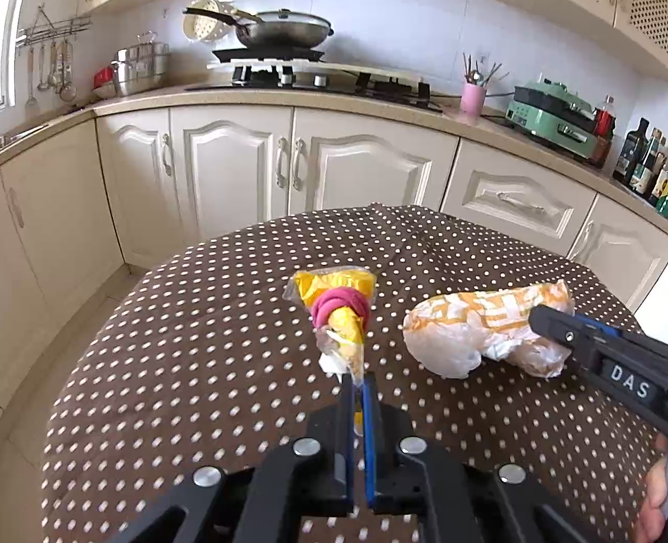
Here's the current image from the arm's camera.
From the camera's point of view, which is nearer: point column 170, row 414 or point column 281, row 347? Reply in plain English.
Answer: Between point column 170, row 414 and point column 281, row 347, the lens is nearest to point column 170, row 414.
Of point column 108, row 266 and point column 514, row 380, is the latter farther from the camera? (Y/N)
Answer: N
i need the depth for point column 483, row 275
Reply in plain English.
Answer: Relative to the camera, point column 483, row 275 sits at a depth of 28.2cm.
What's the distance from my viewpoint to point column 145, row 110? Reply in plain English.
Answer: The camera sees point column 145, row 110 at a depth of 79.2cm.
In the actual world, point column 108, row 266 is how far from point column 240, row 217? Reply in plain English.
Answer: Taking depth into account, point column 108, row 266 and point column 240, row 217 are 71.5cm apart.
distance from camera to point column 240, row 217? Reply in plain English.
Answer: Point column 240, row 217 is at a depth of 95.2cm.
